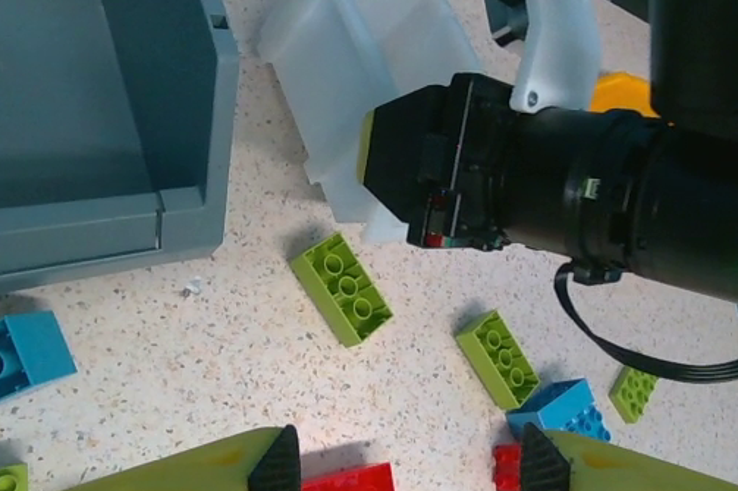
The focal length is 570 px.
[request] To pass between the green brick @ (333, 277) and the blue brick @ (19, 352) without going around either, which side of the green brick @ (333, 277) should the fingers skim past, left or right?
[reply] Left.
[request] If a function returns true when its first argument is nearer the camera, does `check(the green brick @ (333, 277), the blue brick @ (19, 352))` return true?
[reply] No.
[request] The arm nudges the blue brick @ (19, 352) directly toward the green brick @ (333, 277). In which image direction does the blue brick @ (19, 352) move, left or right?
[reply] Right.
[request] A list sorted from nearest to farthest from the camera puts the blue brick @ (19, 352) before the green brick @ (333, 277). Is that order wrong or correct?
[reply] Correct.
